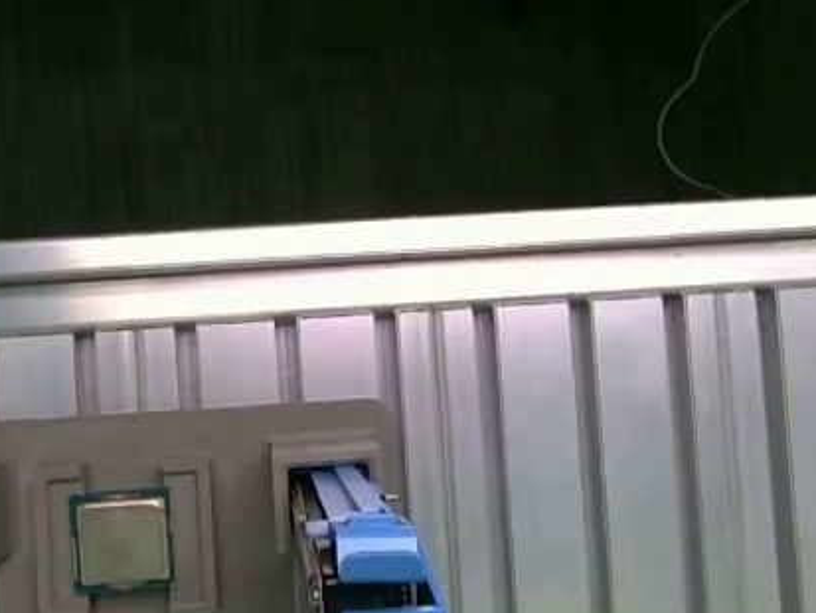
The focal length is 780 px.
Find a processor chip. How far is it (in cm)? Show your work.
Pixel: (121, 544)
Edge pixels: (117, 490), (123, 591)
Span in the image = √((123 − 117)² + (591 − 490)²) = 101 px
True span ≈ 3.7 cm
Distance = focal length × true span ÷ span in the image = 780 × 3.7 ÷ 101 = 28.6 cm
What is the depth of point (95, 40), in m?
1.105
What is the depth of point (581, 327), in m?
0.319
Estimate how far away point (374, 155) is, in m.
1.120
